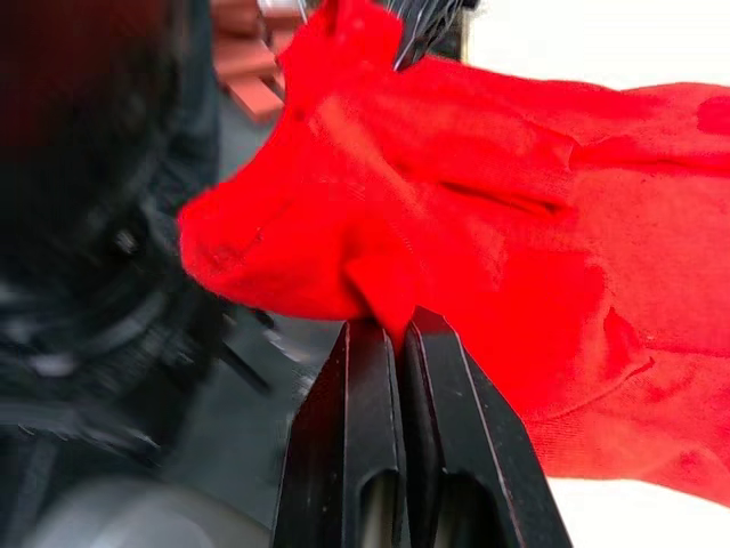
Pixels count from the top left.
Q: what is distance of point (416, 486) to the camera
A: 6.4 cm.
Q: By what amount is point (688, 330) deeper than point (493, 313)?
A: 3.3 cm.
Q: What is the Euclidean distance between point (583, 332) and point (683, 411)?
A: 4.9 cm.
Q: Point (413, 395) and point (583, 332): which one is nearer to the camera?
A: Point (413, 395).
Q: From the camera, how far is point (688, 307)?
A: 15.2 cm.
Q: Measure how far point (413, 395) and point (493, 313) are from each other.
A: 5.4 cm.
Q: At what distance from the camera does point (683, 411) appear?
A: 13.7 cm.
